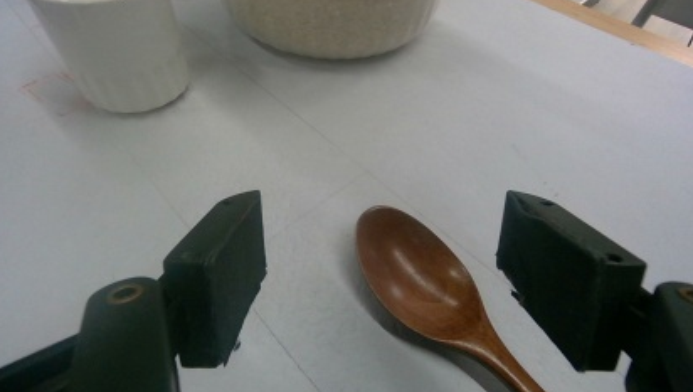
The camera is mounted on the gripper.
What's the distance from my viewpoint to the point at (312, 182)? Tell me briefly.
19.8cm.
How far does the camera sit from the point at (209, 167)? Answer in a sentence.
I'd estimate 20.0cm.
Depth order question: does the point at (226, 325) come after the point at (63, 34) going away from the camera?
no
